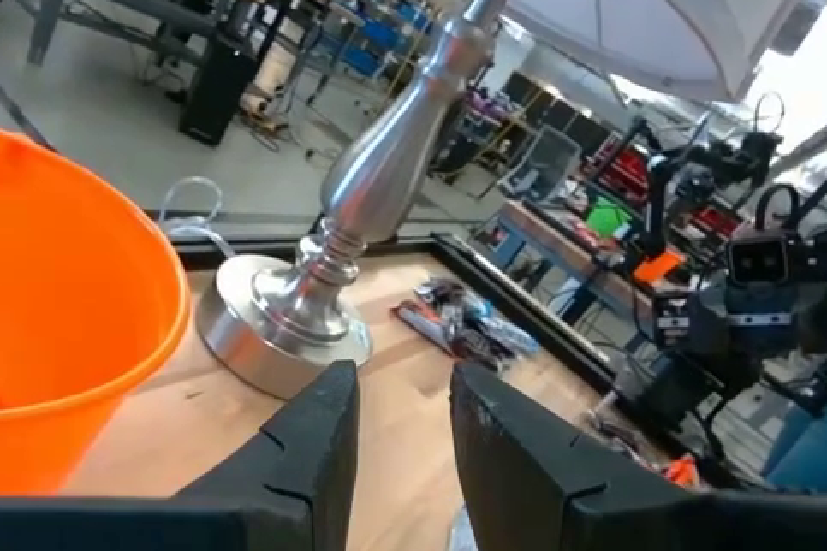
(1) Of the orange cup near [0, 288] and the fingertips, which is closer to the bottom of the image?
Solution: The fingertips
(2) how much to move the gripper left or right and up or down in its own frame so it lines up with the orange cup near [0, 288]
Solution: Left 16.2 centimeters, down 2.2 centimeters
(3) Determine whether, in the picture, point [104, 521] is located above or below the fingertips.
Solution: Below
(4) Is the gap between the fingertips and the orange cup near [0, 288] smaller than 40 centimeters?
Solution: Yes
